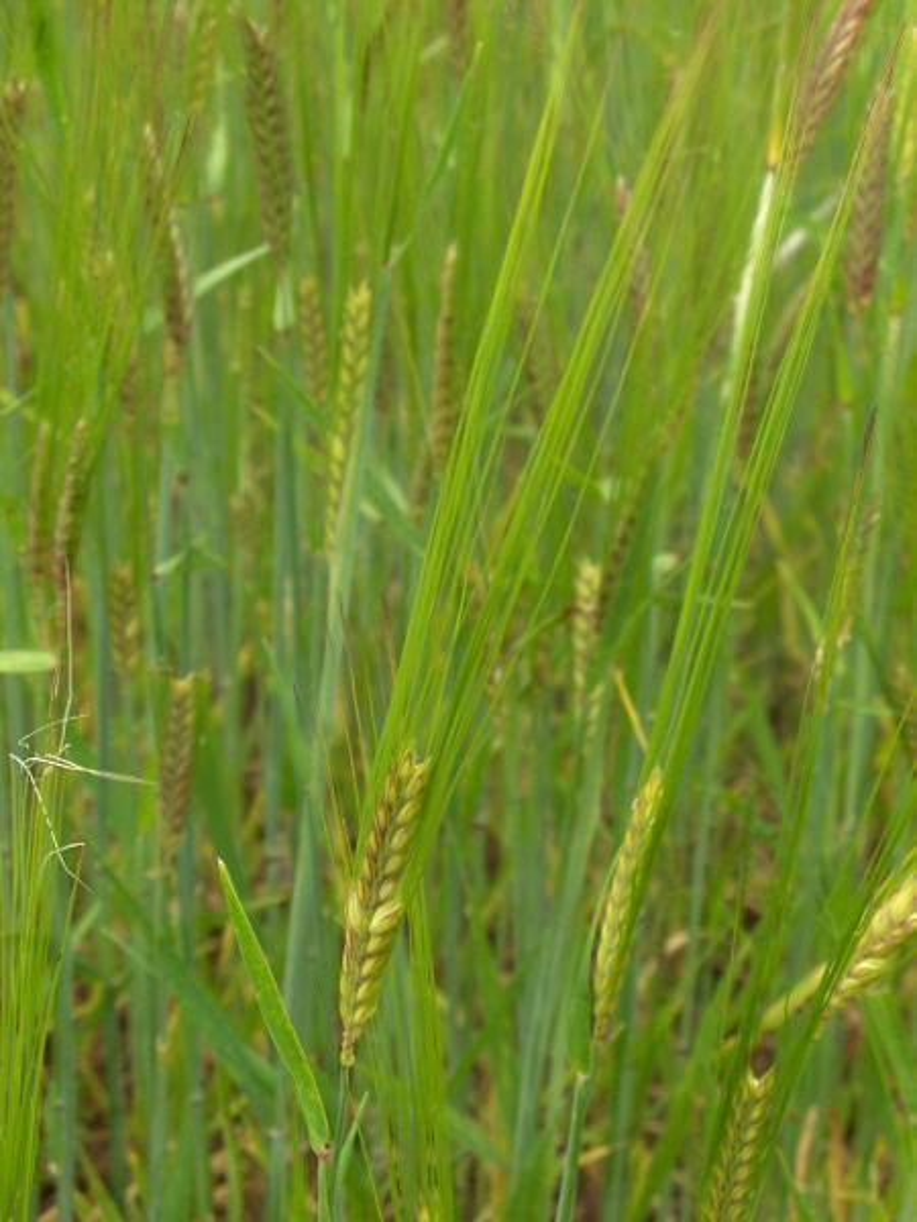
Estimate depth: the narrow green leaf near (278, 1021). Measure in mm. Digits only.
533
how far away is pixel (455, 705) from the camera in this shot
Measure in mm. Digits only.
521
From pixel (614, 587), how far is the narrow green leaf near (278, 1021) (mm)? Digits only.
207
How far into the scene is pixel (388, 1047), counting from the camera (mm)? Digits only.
558
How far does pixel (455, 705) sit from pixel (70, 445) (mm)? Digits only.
174
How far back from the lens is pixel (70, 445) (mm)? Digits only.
640
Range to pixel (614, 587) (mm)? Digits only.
689
